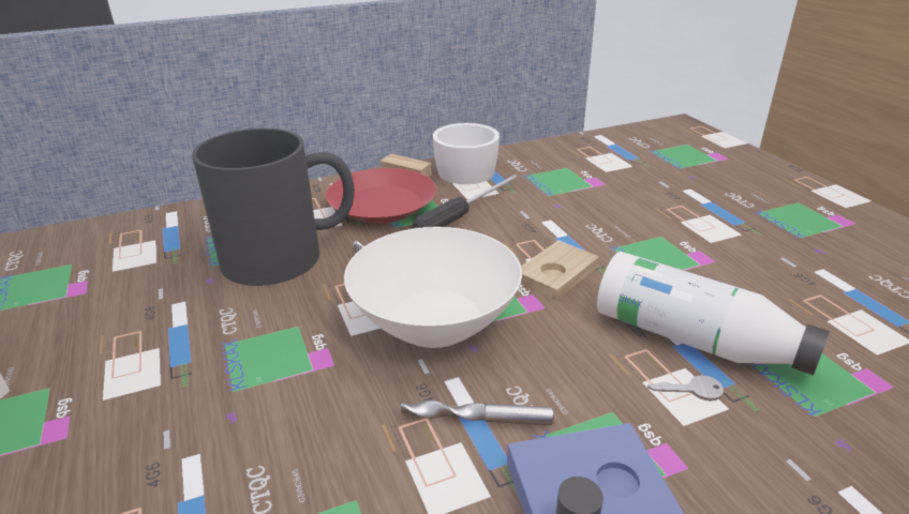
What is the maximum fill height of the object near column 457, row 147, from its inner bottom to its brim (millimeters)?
35
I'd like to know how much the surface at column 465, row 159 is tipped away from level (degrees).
86
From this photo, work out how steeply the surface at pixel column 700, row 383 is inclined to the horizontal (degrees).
0
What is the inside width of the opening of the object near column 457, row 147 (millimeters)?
61
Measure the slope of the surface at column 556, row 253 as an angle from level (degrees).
0
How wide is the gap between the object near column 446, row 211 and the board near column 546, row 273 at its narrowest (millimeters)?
97
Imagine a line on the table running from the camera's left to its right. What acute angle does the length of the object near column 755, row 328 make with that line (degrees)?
35
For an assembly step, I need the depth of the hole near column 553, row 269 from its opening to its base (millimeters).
7
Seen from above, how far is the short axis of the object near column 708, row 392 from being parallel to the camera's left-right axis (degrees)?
85
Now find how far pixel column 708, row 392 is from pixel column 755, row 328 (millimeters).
50
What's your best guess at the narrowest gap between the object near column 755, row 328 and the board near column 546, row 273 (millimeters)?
33
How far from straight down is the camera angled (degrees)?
58
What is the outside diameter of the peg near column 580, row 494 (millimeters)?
20
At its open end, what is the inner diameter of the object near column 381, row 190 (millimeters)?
104
